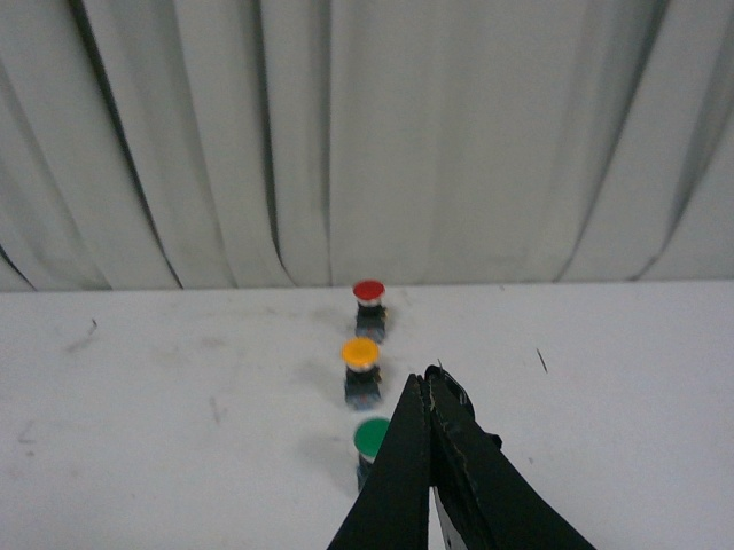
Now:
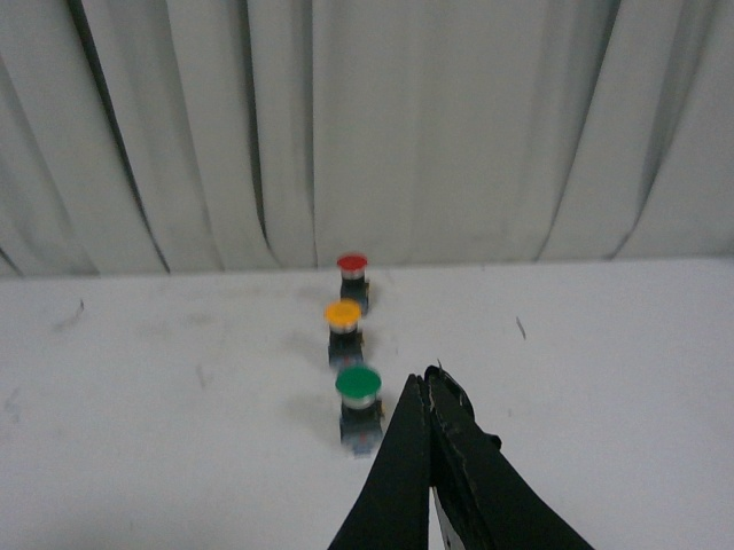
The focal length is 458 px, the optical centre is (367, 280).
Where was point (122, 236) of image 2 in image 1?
[133, 253]
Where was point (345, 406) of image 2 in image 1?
[364, 460]
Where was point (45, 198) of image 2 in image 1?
[55, 215]
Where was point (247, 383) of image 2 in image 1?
[261, 418]
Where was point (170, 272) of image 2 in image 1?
[182, 288]
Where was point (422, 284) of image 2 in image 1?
[440, 306]
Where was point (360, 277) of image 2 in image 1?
[377, 305]
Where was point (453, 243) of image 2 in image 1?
[472, 263]
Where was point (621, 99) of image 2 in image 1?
[657, 122]
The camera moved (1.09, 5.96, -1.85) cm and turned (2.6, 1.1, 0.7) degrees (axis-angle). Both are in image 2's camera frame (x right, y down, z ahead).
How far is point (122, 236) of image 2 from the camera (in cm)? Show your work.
Same point in image 1: (133, 253)
Lens distortion: small
Without the rotation = (133, 253) rotated by (-2.6, -1.1, -0.7) degrees = (122, 277)
Shift in y = 277 − 236 = 41 px
Pixels from centre = 277 − 280 = -3 px
Depth = (focal length × move down − pixels from centre × move ahead) / shift = (458 × 5.96 − (-3) × (-1.85)) / 41 = (2729.68 − 5.55) / 41 = 2724.13 / 41 = 66.4 cm
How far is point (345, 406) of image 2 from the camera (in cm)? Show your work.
Same point in image 1: (364, 460)
Lens distortion: small
Without the rotation = (364, 460) rotated by (-2.6, -1.1, -0.7) degrees = (357, 485)
Shift in y = 485 − 406 = 79 px
Pixels from centre = 485 − 280 = 205 px
Depth = (focal length × move down − pixels from centre × move ahead) / shift = (458 × 5.96 − 205 × (-1.85)) / 79 = (2729.68 − (-379.25)) / 79 = 3108.93 / 79 = 39.4 cm
